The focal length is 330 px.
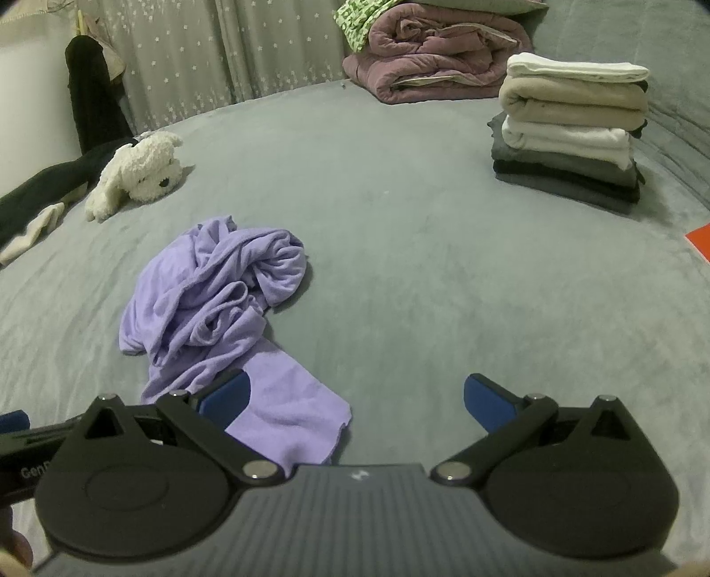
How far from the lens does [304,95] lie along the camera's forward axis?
104.9 centimetres

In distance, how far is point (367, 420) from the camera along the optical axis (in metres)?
0.19

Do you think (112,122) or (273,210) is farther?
(112,122)

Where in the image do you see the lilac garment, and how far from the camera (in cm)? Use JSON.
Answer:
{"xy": [218, 302], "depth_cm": 22.2}

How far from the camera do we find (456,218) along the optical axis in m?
0.34

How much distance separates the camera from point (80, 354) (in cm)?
25.0

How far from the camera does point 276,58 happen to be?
1804 millimetres

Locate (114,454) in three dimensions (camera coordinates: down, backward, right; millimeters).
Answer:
(34, -49, -51)

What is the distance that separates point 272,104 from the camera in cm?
102.1

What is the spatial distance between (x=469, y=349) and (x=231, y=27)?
2434 millimetres

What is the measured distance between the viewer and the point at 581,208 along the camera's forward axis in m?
0.33

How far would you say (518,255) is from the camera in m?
0.28

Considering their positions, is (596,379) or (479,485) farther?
(596,379)

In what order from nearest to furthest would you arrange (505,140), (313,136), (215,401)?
1. (215,401)
2. (505,140)
3. (313,136)

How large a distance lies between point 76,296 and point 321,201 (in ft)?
1.19

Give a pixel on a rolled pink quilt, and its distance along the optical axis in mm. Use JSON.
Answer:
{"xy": [435, 53], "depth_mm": 702}

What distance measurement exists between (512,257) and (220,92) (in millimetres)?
2390

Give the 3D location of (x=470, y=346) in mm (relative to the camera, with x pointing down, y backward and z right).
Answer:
(36, -218, 78)

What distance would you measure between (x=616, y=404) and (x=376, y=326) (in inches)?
7.18
